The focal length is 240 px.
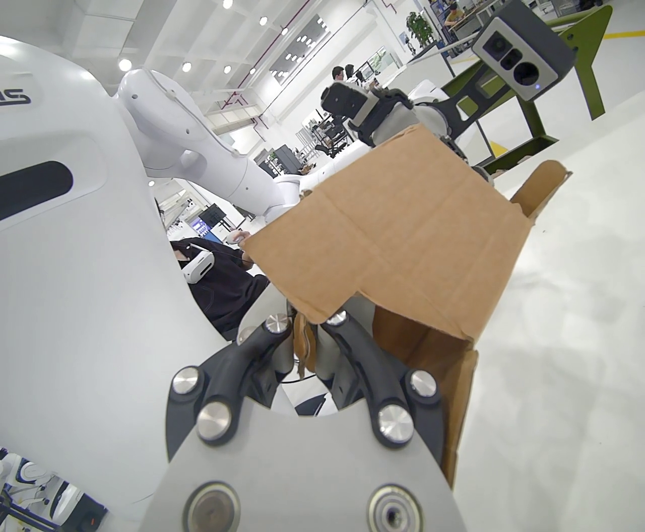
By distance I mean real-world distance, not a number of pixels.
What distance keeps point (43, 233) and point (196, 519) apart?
0.675 feet

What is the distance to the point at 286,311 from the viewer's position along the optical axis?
90 millimetres

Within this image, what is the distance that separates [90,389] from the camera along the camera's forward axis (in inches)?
7.16

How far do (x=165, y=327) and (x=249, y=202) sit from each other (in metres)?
0.290

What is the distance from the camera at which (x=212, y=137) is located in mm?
376

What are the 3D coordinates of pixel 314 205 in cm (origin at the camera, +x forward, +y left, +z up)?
(9.1, -0.2, 2.0)

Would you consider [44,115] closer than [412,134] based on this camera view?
No

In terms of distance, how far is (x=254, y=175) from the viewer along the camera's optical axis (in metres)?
0.442

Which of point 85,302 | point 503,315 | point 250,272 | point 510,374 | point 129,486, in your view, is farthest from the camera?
point 250,272

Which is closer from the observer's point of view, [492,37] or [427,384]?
[427,384]

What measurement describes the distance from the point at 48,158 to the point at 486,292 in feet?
0.872

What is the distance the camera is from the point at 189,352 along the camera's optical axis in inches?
10.07

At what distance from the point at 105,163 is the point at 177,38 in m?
5.782

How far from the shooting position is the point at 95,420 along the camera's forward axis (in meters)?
0.185

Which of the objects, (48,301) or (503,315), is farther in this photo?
(503,315)

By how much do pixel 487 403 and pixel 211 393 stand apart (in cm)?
33.5

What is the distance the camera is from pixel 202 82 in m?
5.350

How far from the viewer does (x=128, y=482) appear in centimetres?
20.4

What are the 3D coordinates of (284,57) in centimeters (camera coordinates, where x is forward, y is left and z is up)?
(546.8, 53.0, 471.9)

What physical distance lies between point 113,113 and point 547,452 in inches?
20.20

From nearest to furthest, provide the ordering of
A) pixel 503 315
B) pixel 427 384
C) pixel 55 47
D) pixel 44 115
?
1. pixel 427 384
2. pixel 44 115
3. pixel 503 315
4. pixel 55 47

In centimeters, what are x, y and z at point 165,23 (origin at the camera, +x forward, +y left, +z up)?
(352.3, 221.4, 370.7)

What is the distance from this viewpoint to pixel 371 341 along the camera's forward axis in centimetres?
7.7
